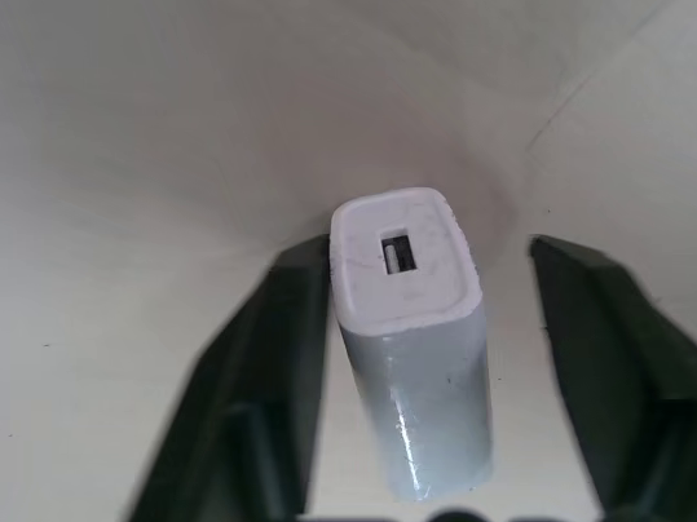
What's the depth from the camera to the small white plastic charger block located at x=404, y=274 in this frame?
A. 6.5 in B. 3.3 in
B
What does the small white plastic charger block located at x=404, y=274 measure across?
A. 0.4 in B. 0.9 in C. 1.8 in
B
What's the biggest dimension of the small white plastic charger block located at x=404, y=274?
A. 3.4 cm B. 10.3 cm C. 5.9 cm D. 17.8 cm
C
